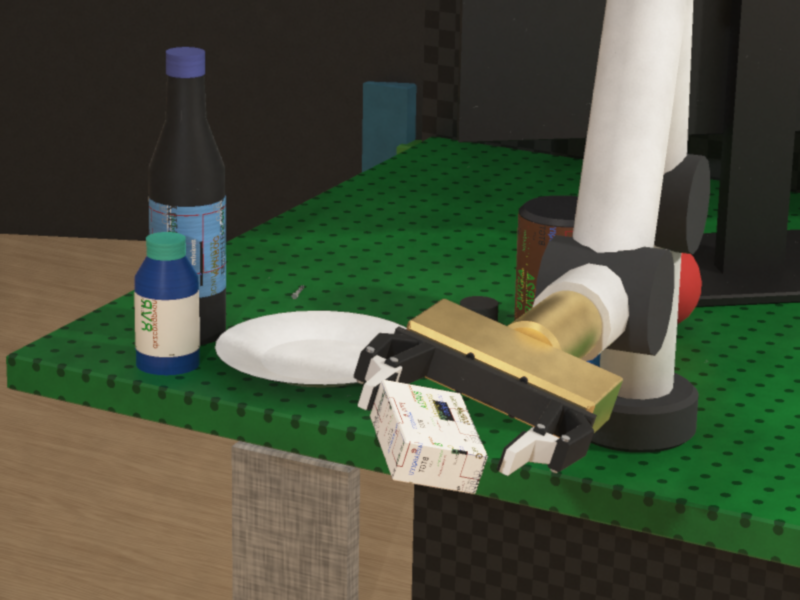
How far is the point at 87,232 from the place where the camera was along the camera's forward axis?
5.039 m

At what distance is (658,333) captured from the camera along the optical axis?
1.493 metres

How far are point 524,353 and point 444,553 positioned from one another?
1.273 metres

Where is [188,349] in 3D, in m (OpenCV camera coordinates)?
(-0.162, 0.038, 1.773)

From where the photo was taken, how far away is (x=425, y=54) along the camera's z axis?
2.409m

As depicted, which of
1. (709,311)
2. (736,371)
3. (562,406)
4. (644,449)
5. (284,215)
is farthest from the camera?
(284,215)

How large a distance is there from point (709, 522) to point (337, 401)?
31.3cm

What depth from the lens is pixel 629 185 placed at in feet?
4.884

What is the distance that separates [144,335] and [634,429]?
1.276 feet

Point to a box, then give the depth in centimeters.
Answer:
(428, 437), 120.0 centimeters

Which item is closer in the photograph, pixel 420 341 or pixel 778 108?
pixel 420 341

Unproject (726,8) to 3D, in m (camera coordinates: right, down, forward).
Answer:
(0.274, -0.245, 1.942)

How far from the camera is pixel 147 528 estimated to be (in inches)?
143.99

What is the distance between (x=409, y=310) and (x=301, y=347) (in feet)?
0.437

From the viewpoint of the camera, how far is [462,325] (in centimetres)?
134.5

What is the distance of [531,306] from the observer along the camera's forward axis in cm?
182.9

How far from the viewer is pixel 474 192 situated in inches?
88.36

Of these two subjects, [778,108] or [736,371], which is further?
[778,108]
